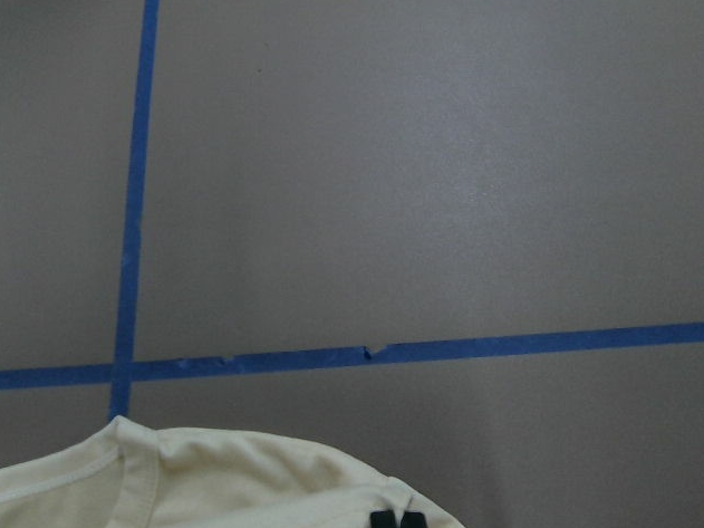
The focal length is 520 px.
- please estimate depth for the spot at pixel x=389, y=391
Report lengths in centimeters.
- approx. 26.3 cm
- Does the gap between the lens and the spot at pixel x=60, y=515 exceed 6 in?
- yes
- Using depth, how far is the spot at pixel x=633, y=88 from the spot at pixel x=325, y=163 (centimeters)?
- approx. 19.8 cm
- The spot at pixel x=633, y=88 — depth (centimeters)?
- approx. 32.1 cm
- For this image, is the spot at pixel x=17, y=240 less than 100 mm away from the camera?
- no
